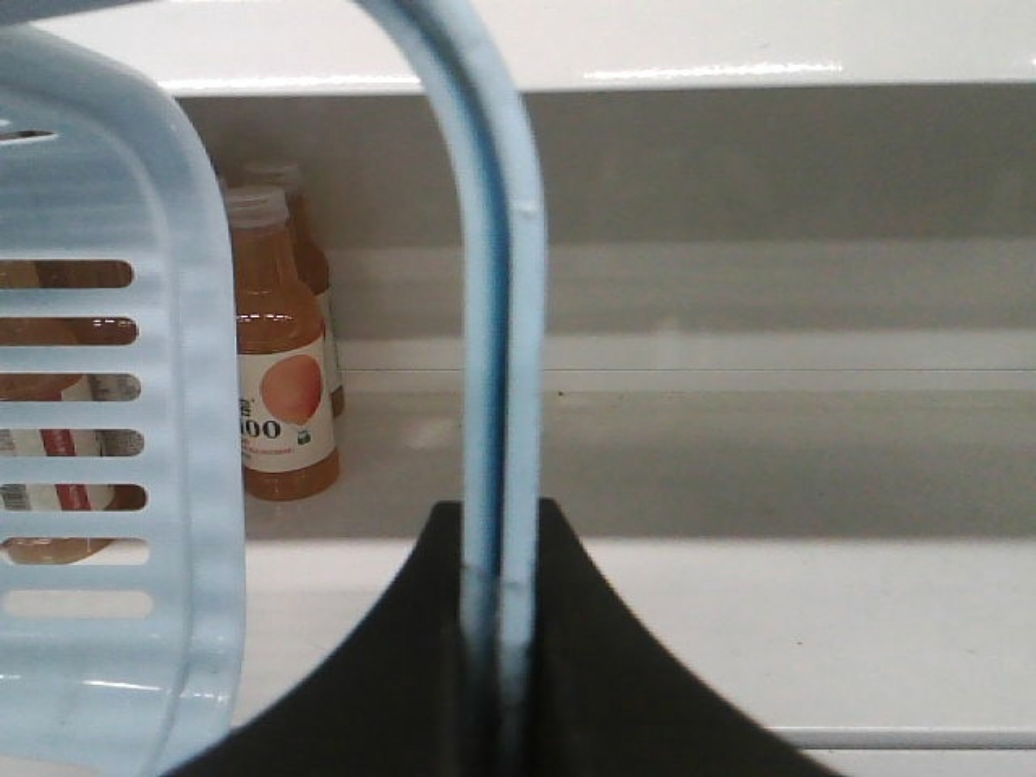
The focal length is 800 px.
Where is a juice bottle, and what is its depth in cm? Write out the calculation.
Position in the image: (279, 348)
Endpoints: (274, 188), (293, 499)
Span in the image = sqrt((293 - 274)^2 + (499 - 188)^2) = 312 px
Actual span: about 20.8 cm
Distance from the camera = focal length * actual span / span in the image = 800 * 20.8 / 312 = 53.3 cm
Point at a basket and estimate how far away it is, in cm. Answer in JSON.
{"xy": [204, 437], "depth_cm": 23.8}
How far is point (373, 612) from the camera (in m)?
0.088
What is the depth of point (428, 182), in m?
0.608
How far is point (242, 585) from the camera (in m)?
0.254
